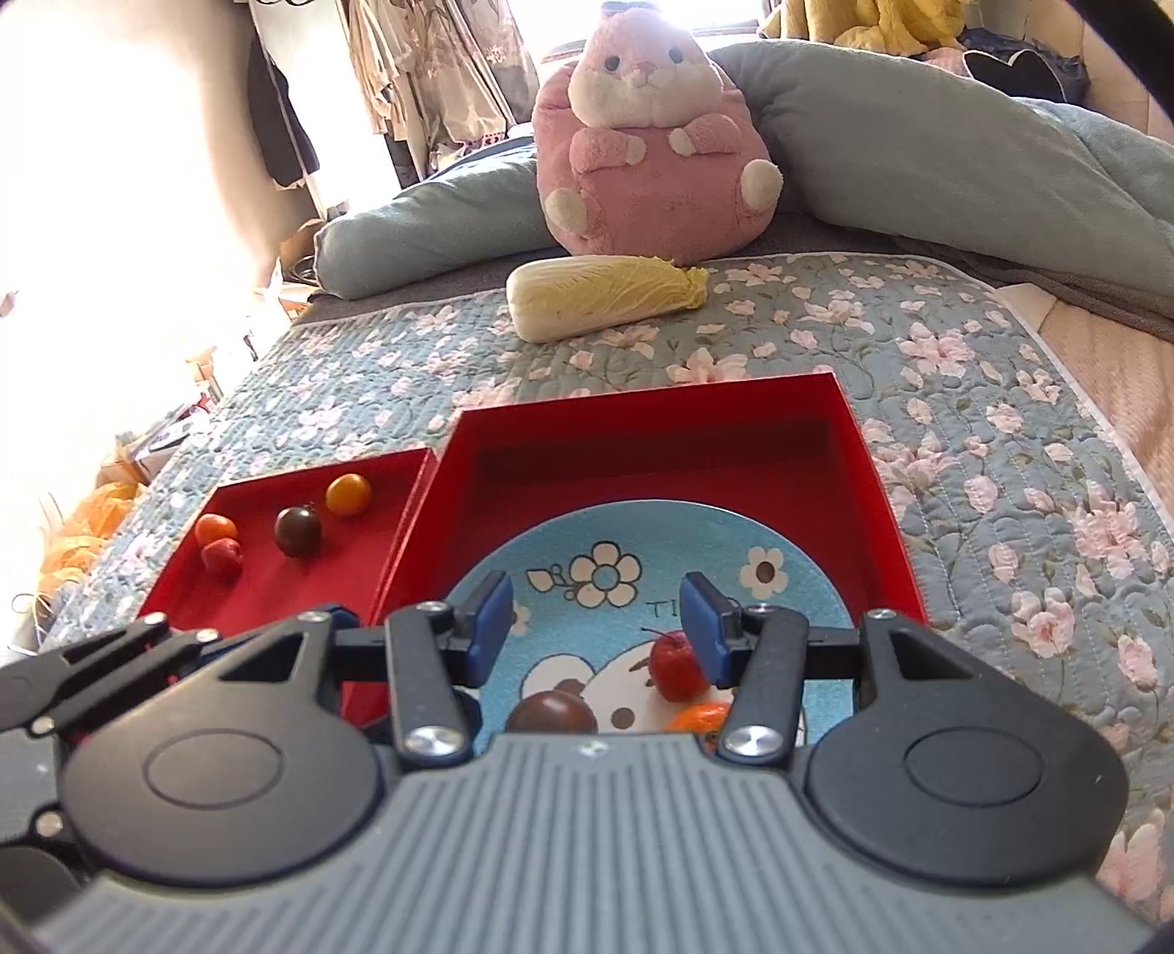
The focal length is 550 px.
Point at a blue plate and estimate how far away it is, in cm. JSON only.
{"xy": [734, 535], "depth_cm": 27.3}
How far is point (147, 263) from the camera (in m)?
1.249
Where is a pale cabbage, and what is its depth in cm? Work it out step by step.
Position in the image: (604, 295)
Edges: (509, 306), (708, 278)
Apparent size = sqrt((708 - 509)**2 + (306 - 278)**2) = 201 px
Actual size ~ 20.5 cm
Depth = focal length * actual size / apparent size = 550 * 20.5 / 201 = 56.1 cm
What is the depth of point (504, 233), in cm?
77.4
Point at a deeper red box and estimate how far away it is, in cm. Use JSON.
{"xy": [660, 455], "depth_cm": 34.6}
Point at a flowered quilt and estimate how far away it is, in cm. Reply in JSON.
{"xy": [990, 456], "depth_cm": 29.5}
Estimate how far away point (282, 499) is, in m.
0.418
